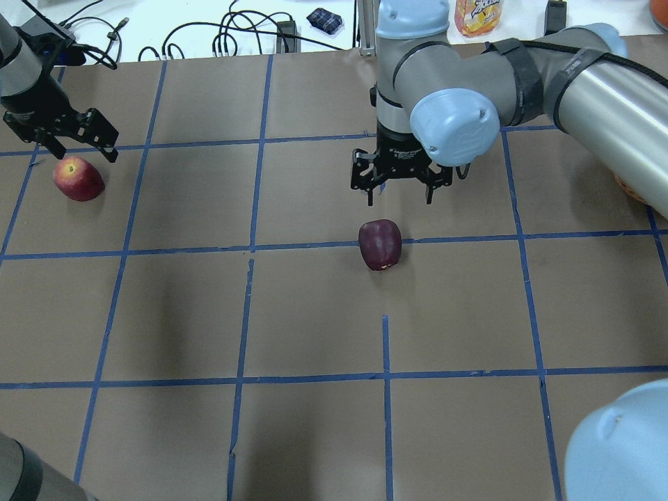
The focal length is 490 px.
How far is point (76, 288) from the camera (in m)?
0.88
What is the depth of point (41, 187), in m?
0.98
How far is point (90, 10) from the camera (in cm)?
130.4
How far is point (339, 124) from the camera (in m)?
1.00
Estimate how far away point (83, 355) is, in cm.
83.0
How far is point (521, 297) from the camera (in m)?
0.83
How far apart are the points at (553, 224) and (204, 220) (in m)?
0.65
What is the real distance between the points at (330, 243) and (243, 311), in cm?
19.7
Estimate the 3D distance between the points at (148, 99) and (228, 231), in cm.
39.0
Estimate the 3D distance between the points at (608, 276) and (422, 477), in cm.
45.7
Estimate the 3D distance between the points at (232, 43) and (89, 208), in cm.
52.5
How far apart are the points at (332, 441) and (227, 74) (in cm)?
80.6
